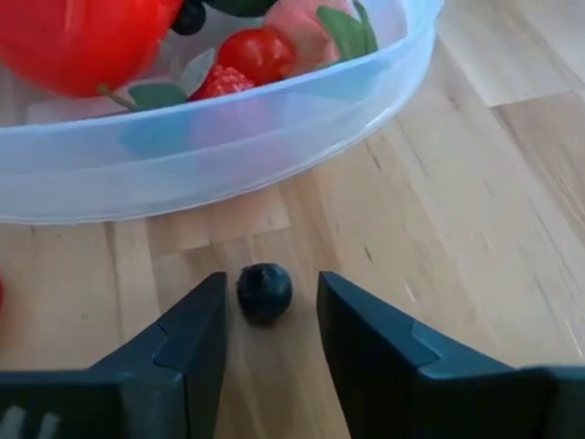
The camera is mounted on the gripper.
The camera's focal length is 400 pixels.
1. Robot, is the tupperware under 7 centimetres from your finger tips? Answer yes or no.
yes
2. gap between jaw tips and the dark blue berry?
0.5 centimetres
